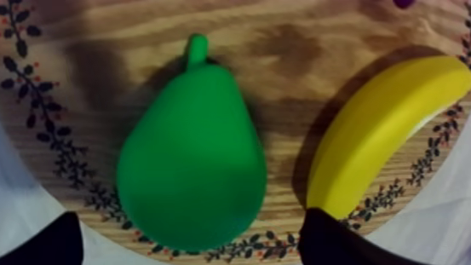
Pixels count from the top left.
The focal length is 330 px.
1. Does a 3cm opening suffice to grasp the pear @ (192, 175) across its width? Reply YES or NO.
NO.
